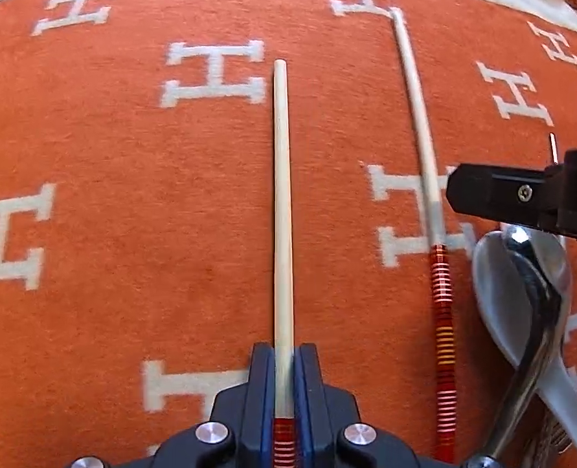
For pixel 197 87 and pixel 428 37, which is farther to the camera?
pixel 428 37

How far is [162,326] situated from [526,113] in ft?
0.73

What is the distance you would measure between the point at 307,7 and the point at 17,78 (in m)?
0.16

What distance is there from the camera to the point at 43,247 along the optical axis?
132mm

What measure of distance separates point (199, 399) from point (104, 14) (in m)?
0.21

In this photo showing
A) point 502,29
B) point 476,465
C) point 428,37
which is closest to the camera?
point 476,465

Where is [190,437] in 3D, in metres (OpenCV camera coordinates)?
(-0.021, 0.043, 0.075)

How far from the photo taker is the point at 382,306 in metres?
0.14

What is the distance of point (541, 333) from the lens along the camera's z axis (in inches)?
4.85

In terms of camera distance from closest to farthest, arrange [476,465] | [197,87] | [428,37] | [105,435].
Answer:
[476,465] < [105,435] < [197,87] < [428,37]

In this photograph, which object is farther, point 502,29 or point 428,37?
point 502,29

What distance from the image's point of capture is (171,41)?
18.0cm

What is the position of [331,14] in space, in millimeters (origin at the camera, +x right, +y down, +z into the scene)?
(25, -126, 203)

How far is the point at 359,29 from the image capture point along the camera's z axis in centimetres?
20.1

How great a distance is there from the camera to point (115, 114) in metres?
0.16

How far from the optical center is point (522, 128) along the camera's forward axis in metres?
0.19

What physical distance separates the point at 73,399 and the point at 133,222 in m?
0.07

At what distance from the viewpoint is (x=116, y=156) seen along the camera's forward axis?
151mm

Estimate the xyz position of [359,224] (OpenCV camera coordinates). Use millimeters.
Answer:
(27, -4, 153)

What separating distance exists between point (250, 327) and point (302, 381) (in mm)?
35

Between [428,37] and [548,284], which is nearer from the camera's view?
[548,284]

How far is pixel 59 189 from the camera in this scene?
0.14 metres
